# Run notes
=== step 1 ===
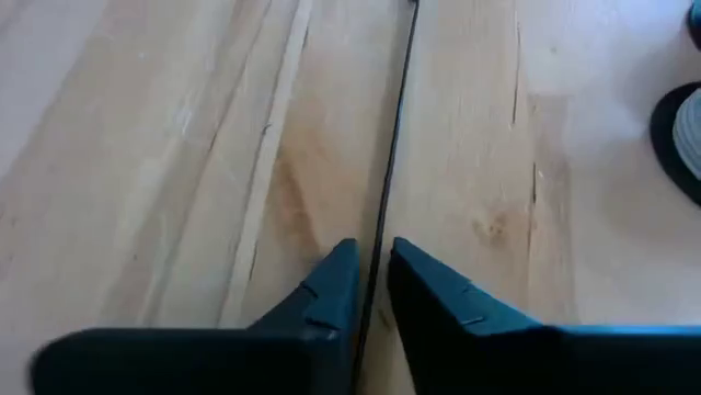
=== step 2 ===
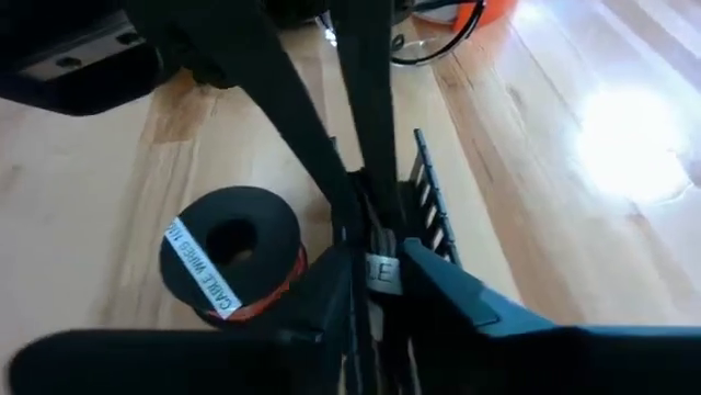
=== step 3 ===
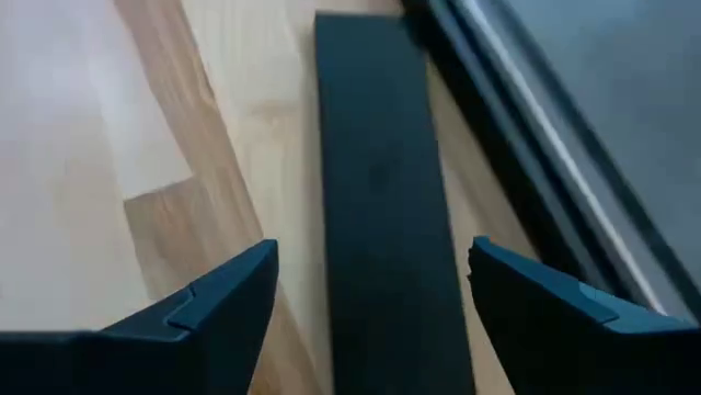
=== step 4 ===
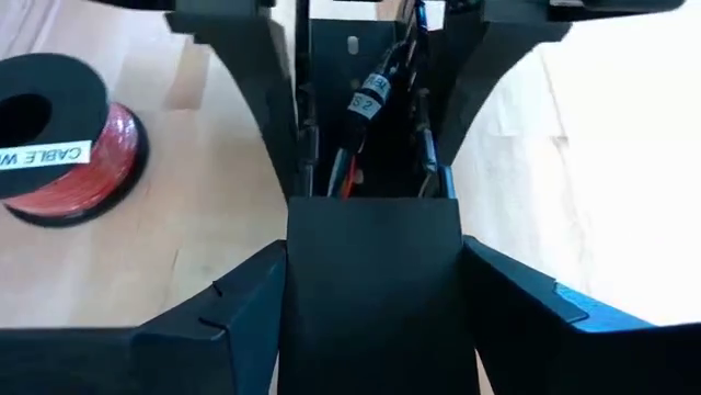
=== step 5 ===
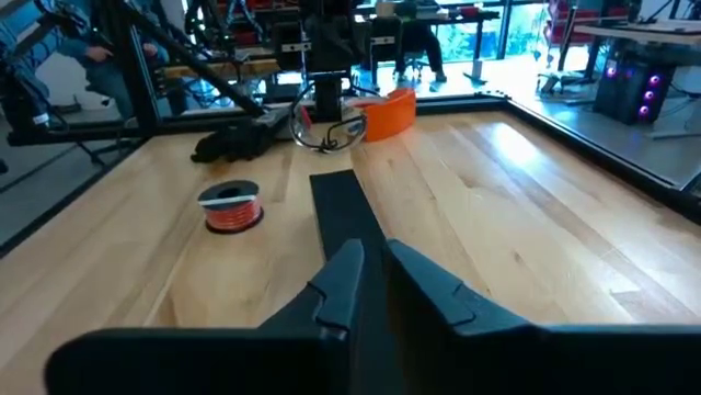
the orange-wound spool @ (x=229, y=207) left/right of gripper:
Left.
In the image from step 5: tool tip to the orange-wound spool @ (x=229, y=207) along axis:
10 in.
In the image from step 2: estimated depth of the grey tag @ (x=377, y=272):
4 in.
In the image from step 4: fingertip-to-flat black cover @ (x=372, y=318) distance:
1 in.
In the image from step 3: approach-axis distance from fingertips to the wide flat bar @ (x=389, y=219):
1 in.
